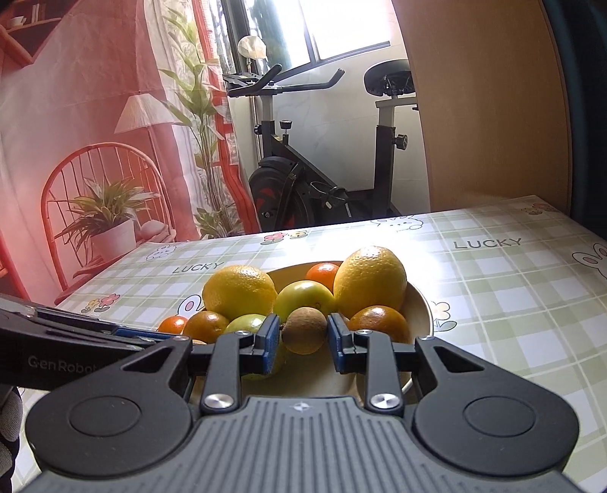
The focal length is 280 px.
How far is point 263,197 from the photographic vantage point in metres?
1.34

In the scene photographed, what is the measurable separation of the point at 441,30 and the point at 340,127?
36.93 inches

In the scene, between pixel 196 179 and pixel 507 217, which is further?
pixel 196 179

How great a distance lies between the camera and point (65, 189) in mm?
533

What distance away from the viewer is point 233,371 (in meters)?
0.07

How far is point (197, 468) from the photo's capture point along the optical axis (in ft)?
0.12

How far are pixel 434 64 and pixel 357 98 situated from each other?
806mm

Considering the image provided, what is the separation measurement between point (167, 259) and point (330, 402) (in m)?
0.49

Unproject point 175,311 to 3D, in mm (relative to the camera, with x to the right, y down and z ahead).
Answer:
(-145, 72, 301)

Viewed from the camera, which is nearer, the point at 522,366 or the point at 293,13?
the point at 522,366

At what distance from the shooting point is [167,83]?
2.532 feet

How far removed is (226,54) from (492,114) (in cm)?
161.2

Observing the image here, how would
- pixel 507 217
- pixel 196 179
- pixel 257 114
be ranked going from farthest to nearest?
pixel 257 114
pixel 196 179
pixel 507 217

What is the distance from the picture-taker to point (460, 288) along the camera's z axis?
222 mm

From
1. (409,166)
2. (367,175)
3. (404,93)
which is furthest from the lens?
(367,175)

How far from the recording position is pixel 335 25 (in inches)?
44.01

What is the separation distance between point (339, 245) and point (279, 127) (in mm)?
1006

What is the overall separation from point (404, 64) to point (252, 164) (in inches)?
38.82

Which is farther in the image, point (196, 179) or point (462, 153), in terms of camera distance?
point (196, 179)

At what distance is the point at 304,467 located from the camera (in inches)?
1.51

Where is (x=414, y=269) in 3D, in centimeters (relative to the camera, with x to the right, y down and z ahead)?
(11.6, 2.0, 27.2)

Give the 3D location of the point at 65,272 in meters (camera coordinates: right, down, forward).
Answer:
(-0.607, 0.058, 0.547)

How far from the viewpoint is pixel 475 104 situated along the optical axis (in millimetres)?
385
